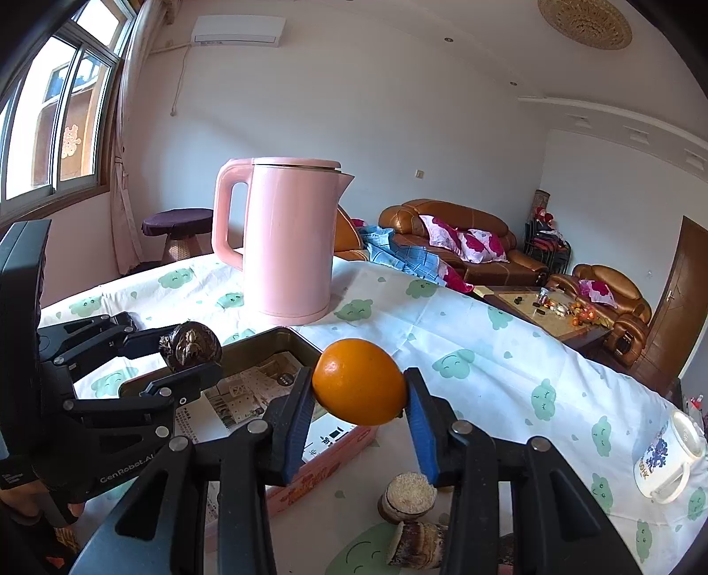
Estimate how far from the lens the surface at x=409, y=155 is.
The camera is 2.534 metres from the surface at x=409, y=155.
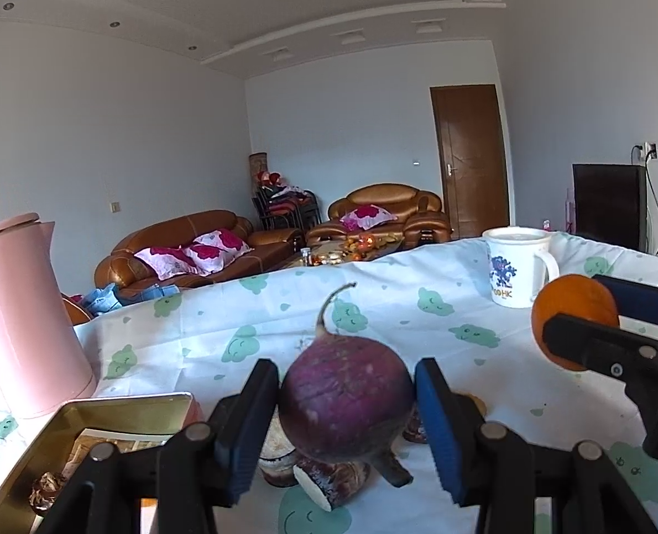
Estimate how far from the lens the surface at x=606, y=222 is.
The camera is 1.311 metres from the surface at x=606, y=222.
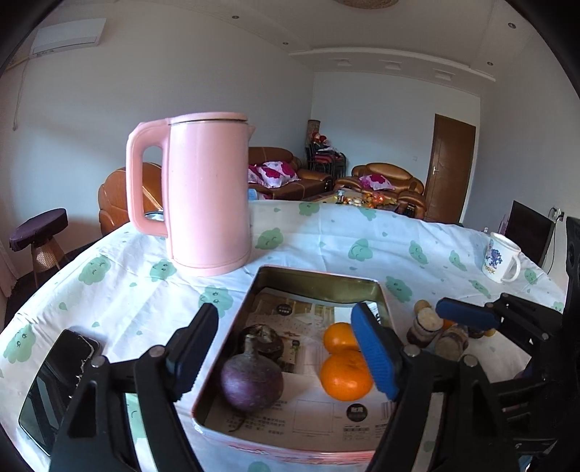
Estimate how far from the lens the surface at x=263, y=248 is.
The camera is 0.399 metres from the surface at x=263, y=248.
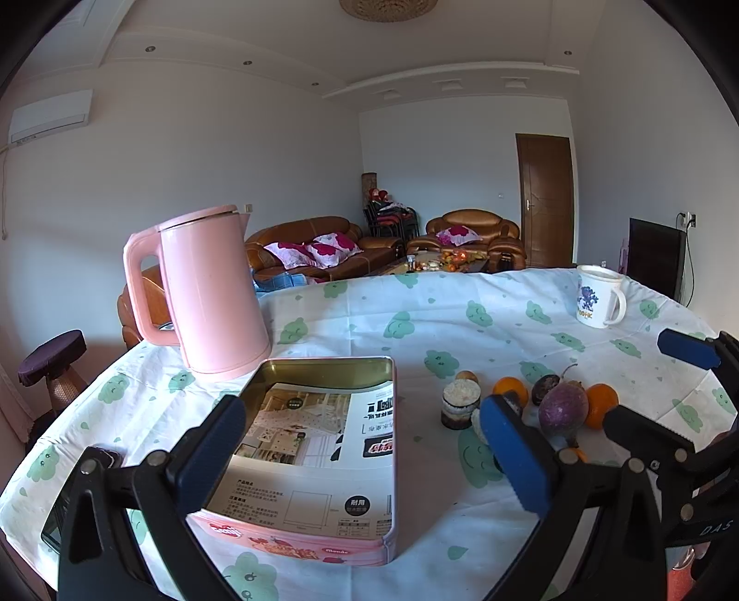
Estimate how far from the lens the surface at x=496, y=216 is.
The camera is 3.465 metres from the surface at x=496, y=216.
